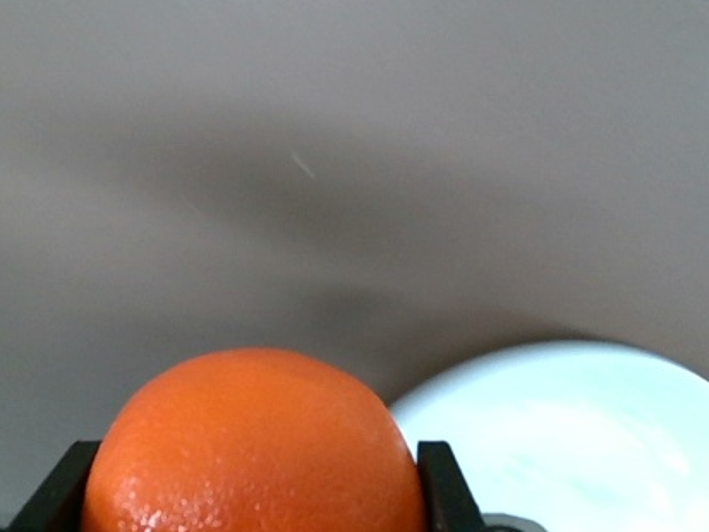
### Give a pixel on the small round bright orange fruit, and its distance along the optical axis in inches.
[249, 486], 4.8 inches

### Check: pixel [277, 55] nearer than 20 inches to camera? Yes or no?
Yes

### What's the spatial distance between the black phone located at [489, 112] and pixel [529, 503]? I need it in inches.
This image doesn't seem to have a black phone in it.

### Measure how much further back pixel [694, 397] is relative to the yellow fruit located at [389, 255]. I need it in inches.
This image doesn't seem to have a yellow fruit in it.

